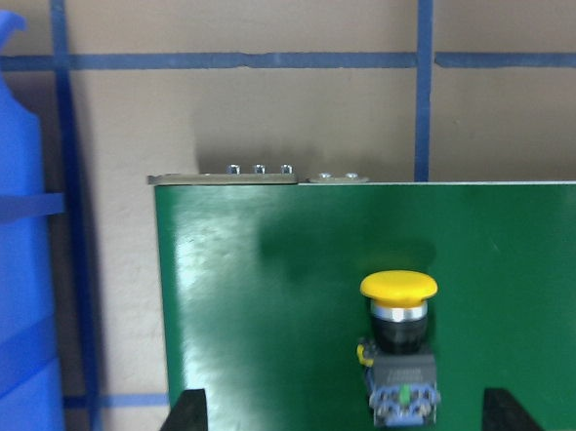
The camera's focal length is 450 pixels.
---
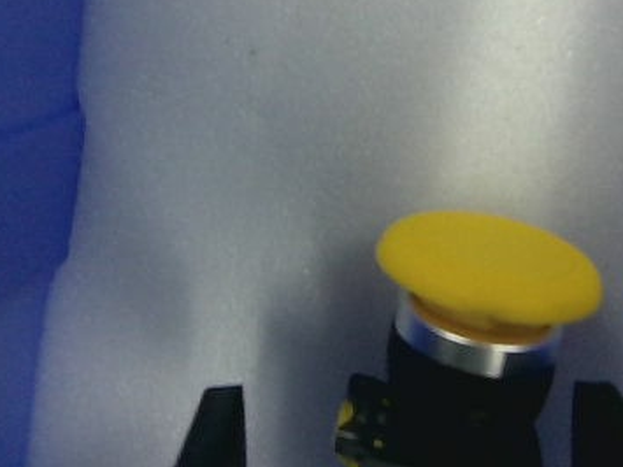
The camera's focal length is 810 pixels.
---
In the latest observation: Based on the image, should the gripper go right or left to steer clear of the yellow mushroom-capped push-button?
Left.
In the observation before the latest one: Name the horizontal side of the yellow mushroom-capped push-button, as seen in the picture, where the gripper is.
Left.
